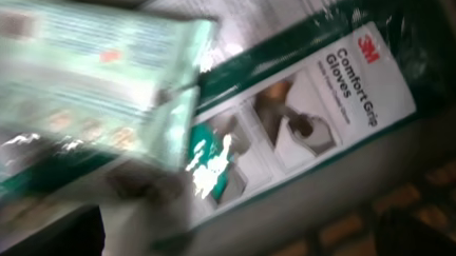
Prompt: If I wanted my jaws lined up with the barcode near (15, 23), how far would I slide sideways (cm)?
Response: left 12.1

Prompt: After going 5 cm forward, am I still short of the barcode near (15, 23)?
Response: Yes

